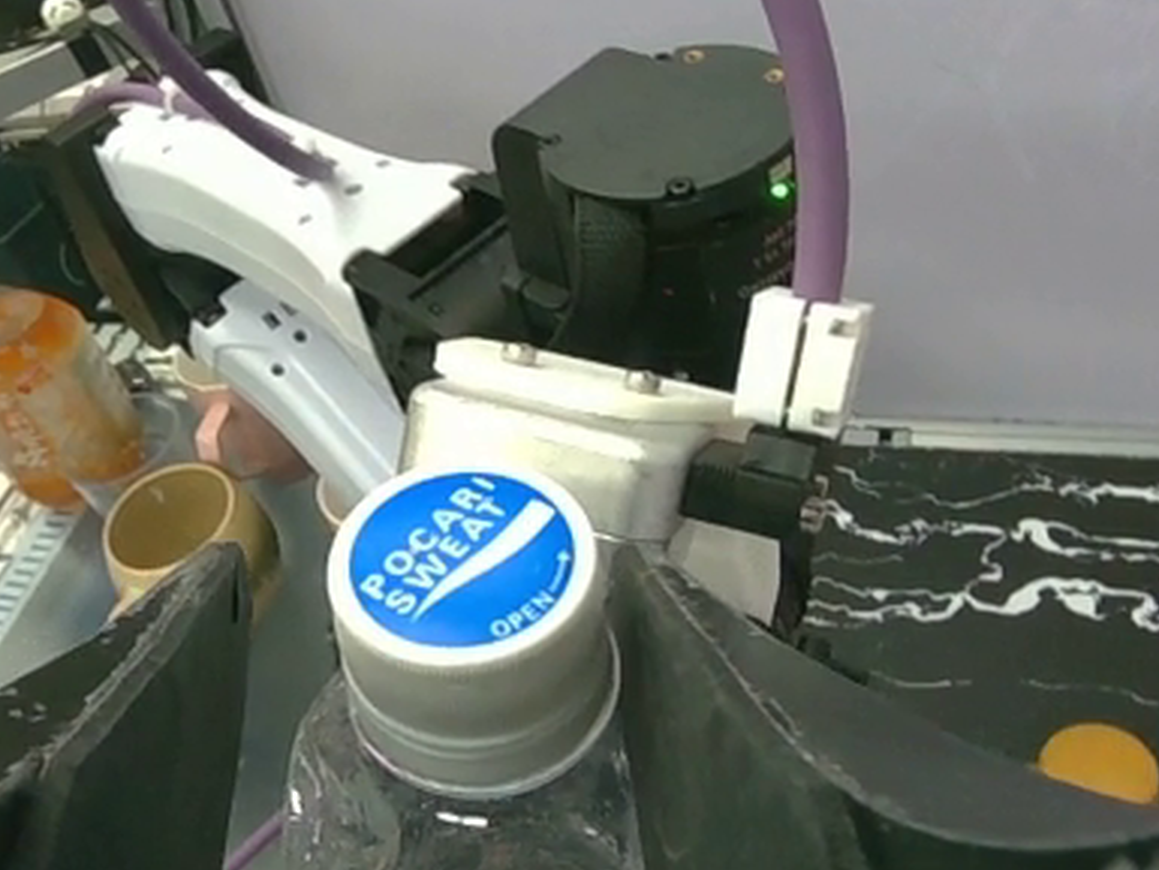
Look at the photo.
**Which would a tape measure from the camera show a smaller reading for, the cap at (465,573) or the bottle at (31,380)?**
the cap

**If the bottle at (31,380) were used as a stand-in for the size of the cap at (465,573), would that underestimate or overestimate the size of the cap at (465,573)?**
overestimate

**Printed on a clear overhead transparency and flipped over, which side of the bottle at (31,380) would the cap at (465,573) show up on, right or left?**
left

**The arm nudges the bottle at (31,380) directly toward the cap at (465,573). In which image direction does the bottle at (31,380) move, left or right?**
right

**If you slide a card upward over the picture from the bottom, which of the bottle at (31,380) or the cap at (465,573) disappears sooner?**
the cap

**If someone claimed the cap at (465,573) is smaller than the bottle at (31,380), would they be in error?**
no

